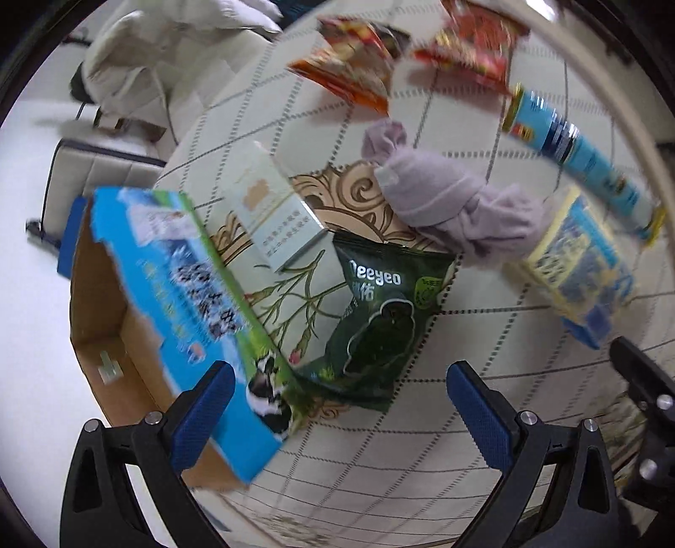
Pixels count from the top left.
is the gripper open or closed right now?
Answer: the gripper is open.
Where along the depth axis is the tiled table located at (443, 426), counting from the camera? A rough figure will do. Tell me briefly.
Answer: 19 centimeters from the camera.
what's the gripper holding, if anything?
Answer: it isn't holding anything.
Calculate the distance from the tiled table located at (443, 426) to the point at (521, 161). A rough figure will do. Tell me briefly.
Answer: Estimated: 23 centimeters.
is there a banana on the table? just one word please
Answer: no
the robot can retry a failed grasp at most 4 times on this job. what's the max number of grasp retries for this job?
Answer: 4 retries
